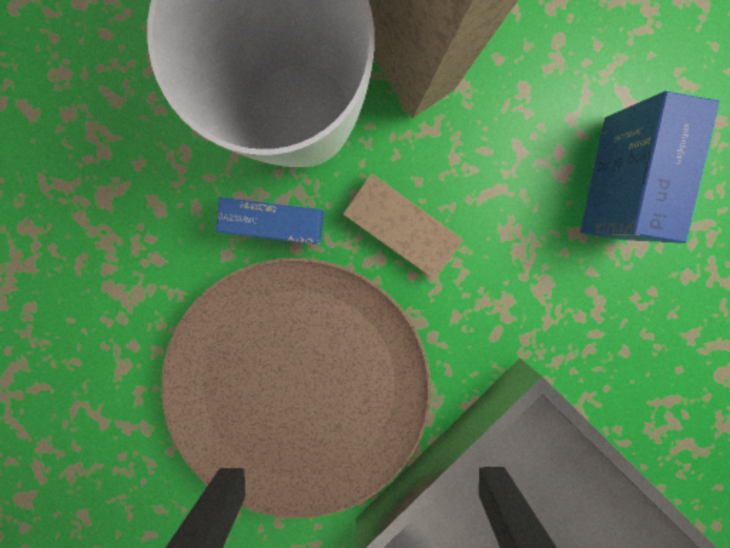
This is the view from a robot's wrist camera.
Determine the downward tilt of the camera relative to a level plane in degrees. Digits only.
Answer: 84
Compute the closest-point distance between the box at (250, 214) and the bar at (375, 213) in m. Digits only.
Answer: 0.011
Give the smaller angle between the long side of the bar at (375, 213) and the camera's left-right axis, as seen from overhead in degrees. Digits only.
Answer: 35
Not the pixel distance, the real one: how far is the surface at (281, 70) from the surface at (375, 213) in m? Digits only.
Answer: 0.090
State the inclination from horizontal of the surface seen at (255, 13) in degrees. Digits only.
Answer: 85
